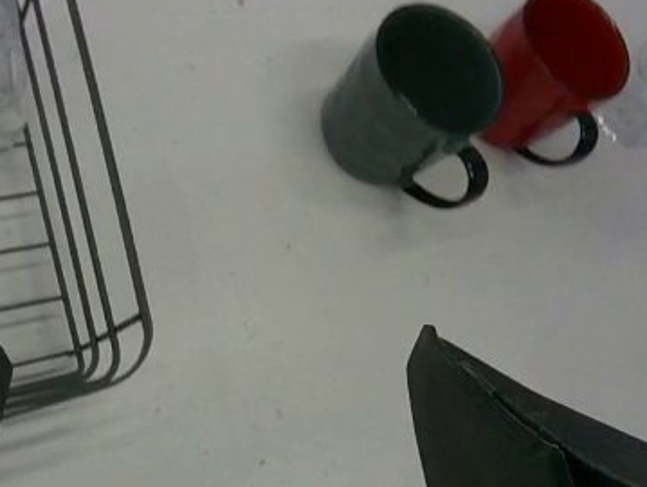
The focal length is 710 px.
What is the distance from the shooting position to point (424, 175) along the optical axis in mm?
512

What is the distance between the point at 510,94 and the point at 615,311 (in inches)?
7.09

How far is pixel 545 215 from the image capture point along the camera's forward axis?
21.62 inches

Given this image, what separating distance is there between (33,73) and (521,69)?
312 mm

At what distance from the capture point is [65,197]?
39.4 centimetres

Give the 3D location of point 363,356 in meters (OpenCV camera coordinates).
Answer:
(0.024, 0.070, 0.442)

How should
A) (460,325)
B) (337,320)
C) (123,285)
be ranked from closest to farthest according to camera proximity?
(123,285), (337,320), (460,325)

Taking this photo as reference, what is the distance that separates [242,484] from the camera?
38.2 cm

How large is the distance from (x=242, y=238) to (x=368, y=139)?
100 mm

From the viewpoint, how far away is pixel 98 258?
36.5 cm

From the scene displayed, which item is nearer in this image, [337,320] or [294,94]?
[337,320]

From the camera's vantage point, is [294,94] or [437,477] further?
[294,94]

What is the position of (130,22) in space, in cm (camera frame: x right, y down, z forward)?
(-12.7, -14.5, 45.4)

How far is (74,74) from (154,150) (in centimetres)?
6.8

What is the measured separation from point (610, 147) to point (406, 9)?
0.260 m

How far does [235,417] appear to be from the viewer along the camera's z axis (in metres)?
0.393

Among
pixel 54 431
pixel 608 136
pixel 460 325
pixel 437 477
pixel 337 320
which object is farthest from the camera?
pixel 608 136

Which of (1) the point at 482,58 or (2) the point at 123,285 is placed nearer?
(2) the point at 123,285

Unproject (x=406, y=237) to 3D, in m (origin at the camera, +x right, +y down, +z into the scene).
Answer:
(0.055, -0.004, 0.488)

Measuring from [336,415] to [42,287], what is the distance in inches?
7.33

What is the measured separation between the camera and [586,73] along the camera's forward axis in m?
0.528

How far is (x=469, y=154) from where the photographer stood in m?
0.430

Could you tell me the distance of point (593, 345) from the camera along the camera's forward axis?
52.5cm
